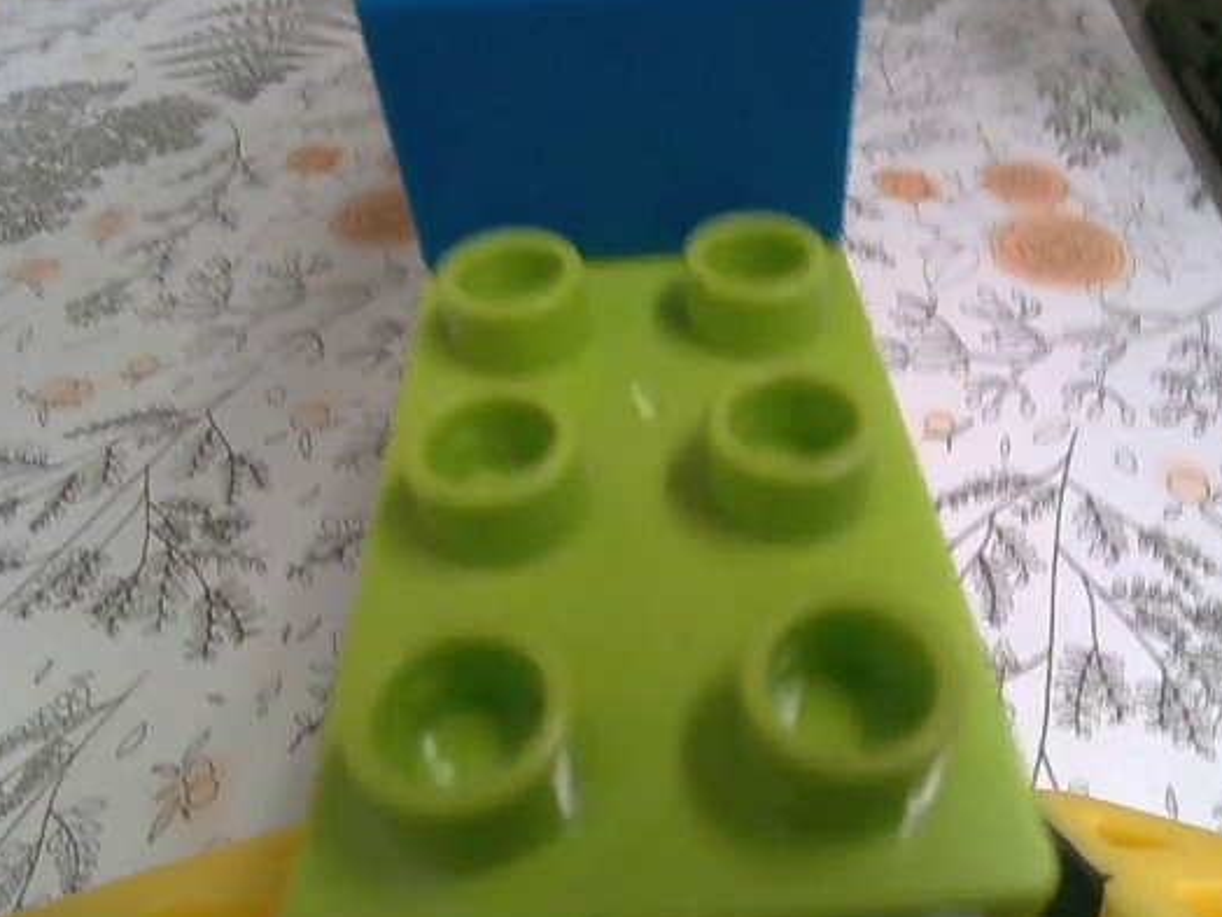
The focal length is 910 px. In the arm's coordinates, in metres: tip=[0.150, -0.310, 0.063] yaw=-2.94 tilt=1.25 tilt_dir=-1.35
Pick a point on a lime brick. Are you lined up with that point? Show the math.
Lime brick: pixel (663, 619)
Where the gripper would land if it went straight down: (722, 835)
Gap right in the image ≈ -0.001 m
Gap up in the image ≈ -0.010 m, after correcting for the viewing angle (in raw pixels, the point is above the landing spot)
Image right, in the arm's axes = (cos(yaw), sin(yaw)) = (cos(-2.94), sin(-2.94)) = (-0.980, -0.200)
Image up, in the arm's axes = (-sin(yaw), cos(yaw)) = (0.200, -0.980)
Move = gap right × image right + gap up × image up = -0.001 × (-0.980, -0.200) + (-0.010) × (0.200, -0.980) = (-0.001, 0.010) m
Target = tip + move = (0.150, -0.310) + (-0.001, 0.010) = (0.149, -0.300) m
Distance to move = √((-0.001)² + 0.010²) = 0.010 m
Lined up (within 0.02 m)? 0.010 < 0.02, so yes
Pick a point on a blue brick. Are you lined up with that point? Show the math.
Blue brick: pixel (612, 94)
Where the gripper would land if it went straight down: (722, 835)
Gap right in the image ≈ -0.005 m
Gap up in the image ≈ 0.026 m
Image right, in the arm's axes = (cos(yaw), sin(yaw)) = (cos(-2.94), sin(-2.94)) = (-0.980, -0.200)
Image up, in the arm's axes = (-sin(yaw), cos(yaw)) = (0.200, -0.980)
Move = gap right × image right + gap up × image up = -0.005 × (-0.980, -0.200) + 0.026 × (0.200, -0.980) = (0.010, -0.024) m
Target = tip + move = (0.150, -0.310) + (0.010, -0.024) = (0.160, -0.334) m
Distance to move = √(0.010² + (-0.024)²) = 0.026 m
Lined up (within 0.02 m)? 0.026 ≥ 0.02, so no
